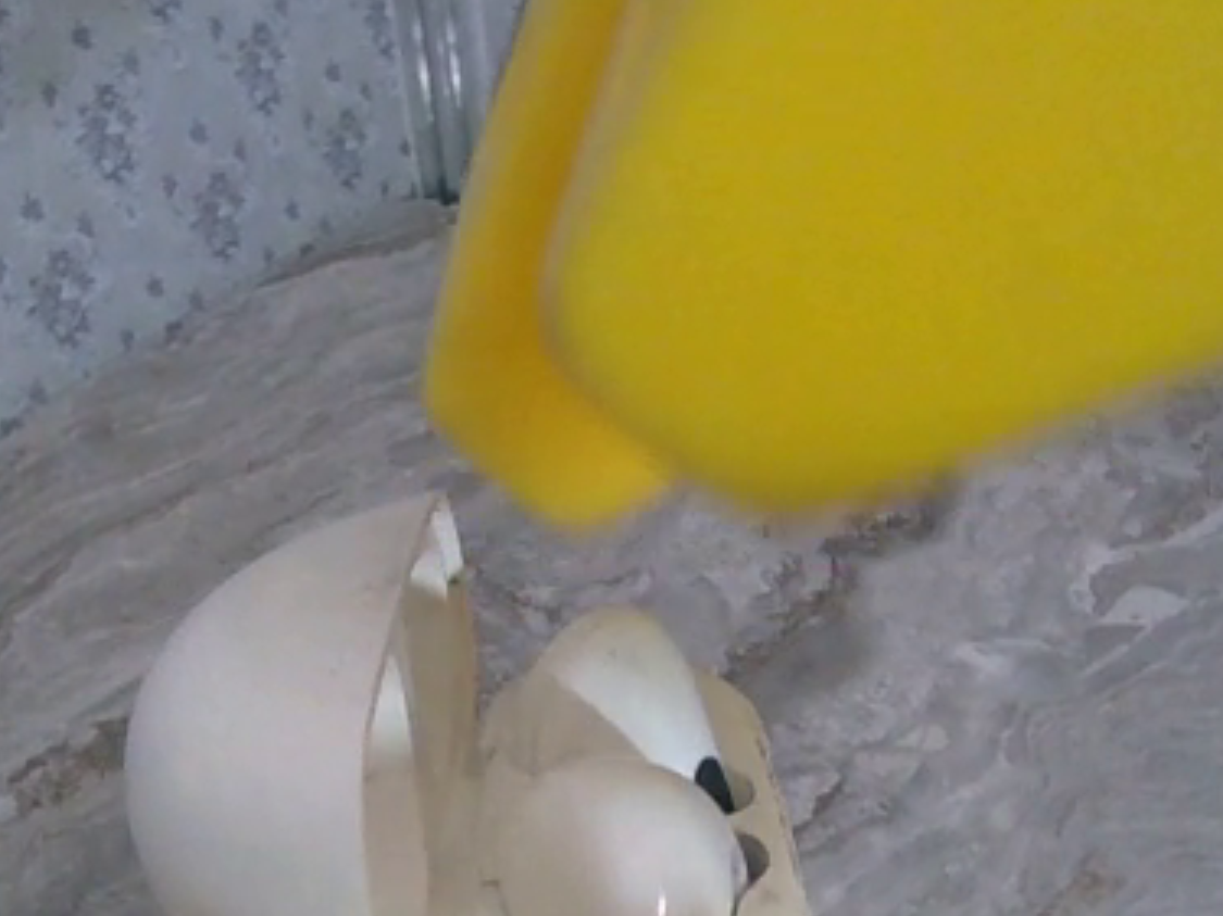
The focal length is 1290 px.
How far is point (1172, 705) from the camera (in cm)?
42.4
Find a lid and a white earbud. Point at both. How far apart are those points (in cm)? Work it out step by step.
Lid: at (304, 715), depth ≈ 6.3 cm
White earbud: at (614, 862), depth ≈ 6.5 cm
Gap in the image plane ≈ 1.7 cm
Depth gap = 6.5 − 6.3 = 0.2 cm
Total distance = √(gap in the image plane² + depth gap²) = √(1.7² + 0.2²) = 1.7 cm
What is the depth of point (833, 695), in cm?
43.6
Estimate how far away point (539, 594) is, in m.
0.488
